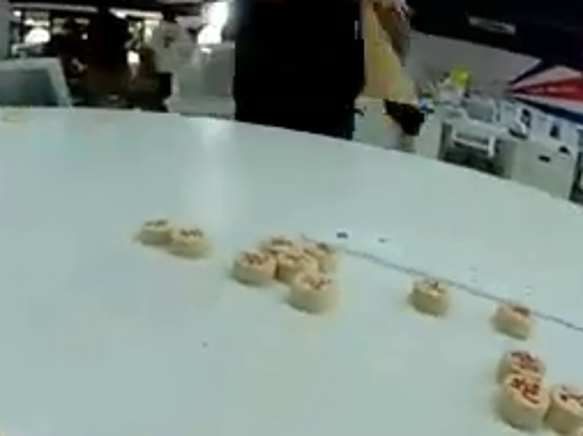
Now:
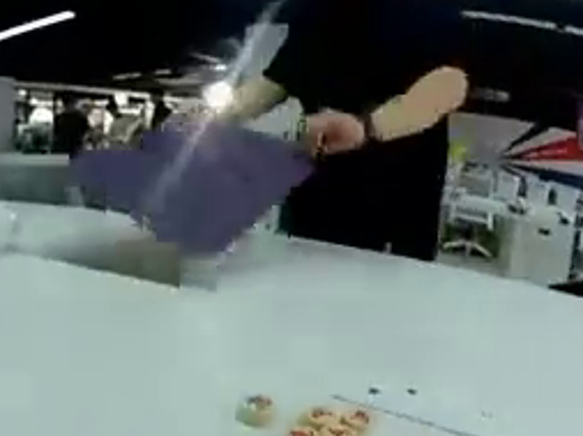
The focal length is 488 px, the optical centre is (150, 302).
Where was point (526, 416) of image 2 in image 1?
[511, 276]
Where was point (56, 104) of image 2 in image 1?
[52, 24]
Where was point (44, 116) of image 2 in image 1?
[41, 36]
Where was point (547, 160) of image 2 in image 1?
[552, 97]
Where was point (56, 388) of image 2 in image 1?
[16, 230]
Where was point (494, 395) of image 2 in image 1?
[476, 256]
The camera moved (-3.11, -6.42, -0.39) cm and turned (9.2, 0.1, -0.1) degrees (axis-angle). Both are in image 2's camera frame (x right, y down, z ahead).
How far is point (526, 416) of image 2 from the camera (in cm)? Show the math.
Match in image 1: (511, 276)
Lens distortion: too large to triangulate
Depth ≈ 30.5 cm
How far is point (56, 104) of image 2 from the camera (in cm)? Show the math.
Match in image 1: (52, 24)
Lens distortion: too large to triangulate
Depth ≈ 493.5 cm
